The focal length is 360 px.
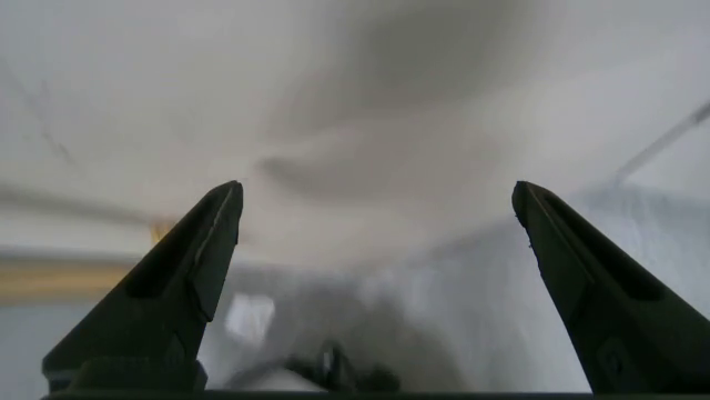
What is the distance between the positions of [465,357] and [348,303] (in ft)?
0.84

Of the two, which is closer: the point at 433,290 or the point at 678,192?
the point at 678,192

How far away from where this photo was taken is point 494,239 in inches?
28.56

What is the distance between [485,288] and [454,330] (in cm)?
10.2

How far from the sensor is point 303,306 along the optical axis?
0.83m

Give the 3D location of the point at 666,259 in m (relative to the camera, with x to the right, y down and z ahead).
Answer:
(0.535, 0.101, 0.624)

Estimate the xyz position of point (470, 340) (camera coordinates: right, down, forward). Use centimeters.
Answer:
(22.3, 26.9, 69.9)

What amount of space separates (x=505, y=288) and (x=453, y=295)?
99 mm

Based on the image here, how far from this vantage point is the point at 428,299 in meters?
0.74

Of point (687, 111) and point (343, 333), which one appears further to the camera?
point (343, 333)

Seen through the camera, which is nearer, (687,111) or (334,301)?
(687,111)

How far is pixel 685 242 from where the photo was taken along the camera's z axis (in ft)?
2.04

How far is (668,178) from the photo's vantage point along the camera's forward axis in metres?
0.47

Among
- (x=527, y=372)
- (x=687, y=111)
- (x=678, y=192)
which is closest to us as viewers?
(x=687, y=111)

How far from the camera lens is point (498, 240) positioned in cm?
72.3

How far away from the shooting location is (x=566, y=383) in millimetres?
628

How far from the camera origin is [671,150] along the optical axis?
40.6cm

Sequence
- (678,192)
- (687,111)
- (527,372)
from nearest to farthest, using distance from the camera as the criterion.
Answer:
1. (687,111)
2. (678,192)
3. (527,372)

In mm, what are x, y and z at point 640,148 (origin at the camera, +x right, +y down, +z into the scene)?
(325, -59, 412)

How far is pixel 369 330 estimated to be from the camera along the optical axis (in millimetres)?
763

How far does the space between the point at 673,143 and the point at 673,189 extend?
0.14m

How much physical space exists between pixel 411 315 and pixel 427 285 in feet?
0.23

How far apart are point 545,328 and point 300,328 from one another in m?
0.50
